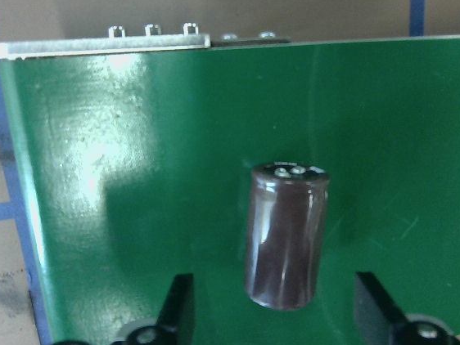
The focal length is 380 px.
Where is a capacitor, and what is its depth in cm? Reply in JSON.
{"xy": [288, 196], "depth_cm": 13.1}
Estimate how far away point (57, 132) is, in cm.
14.6
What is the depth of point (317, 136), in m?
0.163
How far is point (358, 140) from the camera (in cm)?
16.6
